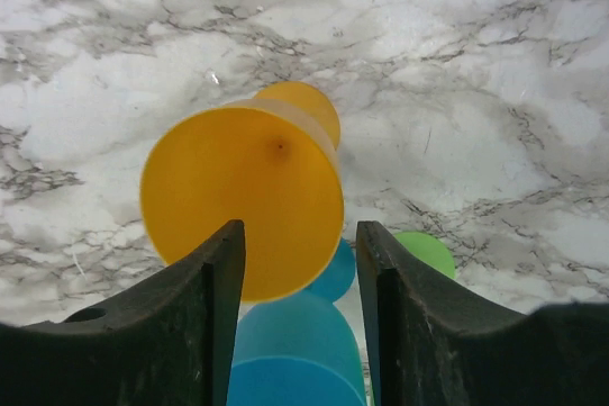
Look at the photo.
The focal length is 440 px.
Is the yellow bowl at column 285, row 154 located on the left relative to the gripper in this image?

yes

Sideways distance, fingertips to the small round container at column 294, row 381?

left 0.5 cm

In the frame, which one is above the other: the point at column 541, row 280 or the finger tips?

the finger tips

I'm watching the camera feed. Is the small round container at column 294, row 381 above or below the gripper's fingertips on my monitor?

below

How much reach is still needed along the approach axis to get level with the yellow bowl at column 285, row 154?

~10.3 cm

